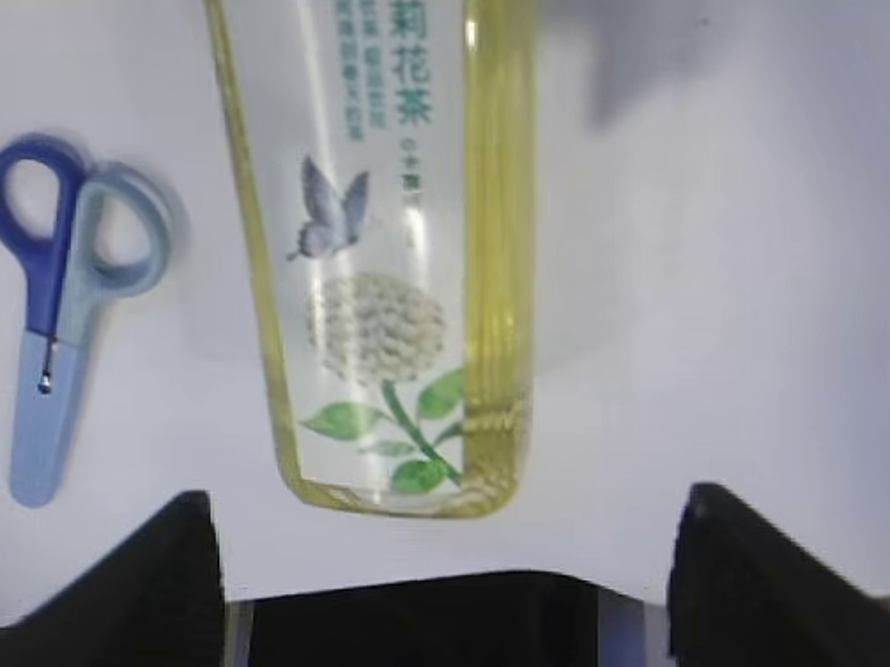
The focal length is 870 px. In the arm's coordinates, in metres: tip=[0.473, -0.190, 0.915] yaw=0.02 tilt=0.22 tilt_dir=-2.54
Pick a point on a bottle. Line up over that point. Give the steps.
Bottle: at (372, 53)
Spot straight below the gripper: (493, 291)
Error right in the picture ≈ -0.023 m
Error up in the picture ≈ 0.046 m
Picture right, in the arm's axes = (cos(yaw), sin(yaw)) = (cos(0.02), sin(0.02)) = (1.000, 0.020)
Picture up, in the arm's axes = (-sin(yaw), cos(yaw)) = (-0.020, 1.000)
Move = error right × picture right + error up × picture up = -0.023 × (1.000, 0.020) + 0.046 × (-0.020, 1.000) = (-0.024, 0.046) m
Target = tip + move = (0.473, -0.190) + (-0.024, 0.046) = (0.449, -0.144) m
Length of the move = √((-0.024)² + 0.046²) = 0.052 m
Already lined up (within 0.02 m)? 0.052 ≥ 0.02, so no
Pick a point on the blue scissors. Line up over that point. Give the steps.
Blue scissors: at (69, 282)
Spot straight below the gripper: (493, 291)
Error right in the picture ≈ -0.123 m
Error up in the picture ≈ -0.032 m
Picture right, in the arm's axes = (cos(yaw), sin(yaw)) = (cos(0.02), sin(0.02)) = (1.000, 0.020)
Picture up, in the arm's axes = (-sin(yaw), cos(yaw)) = (-0.020, 1.000)
Move = error right × picture right + error up × picture up = -0.123 × (1.000, 0.020) + (-0.032) × (-0.020, 1.000) = (-0.122, -0.034) m
Target = tip + move = (0.473, -0.190) + (-0.122, -0.034) = (0.351, -0.224) m
Length of the move = √((-0.122)² + (-0.034)²) = 0.127 m
Already lined up (within 0.02 m)? 0.127 ≥ 0.02, so no
